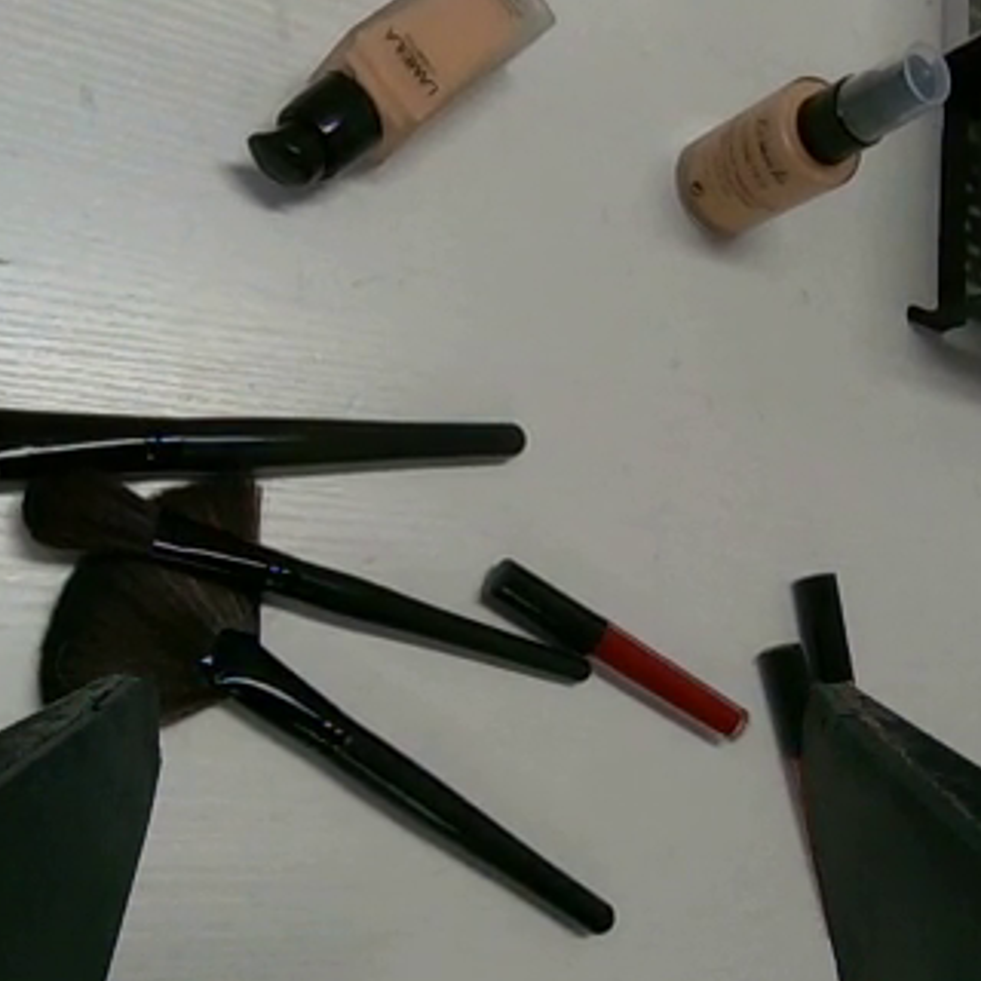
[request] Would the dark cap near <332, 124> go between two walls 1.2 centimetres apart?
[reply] nope
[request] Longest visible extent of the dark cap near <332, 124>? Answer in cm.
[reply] ~3.4 centimetres
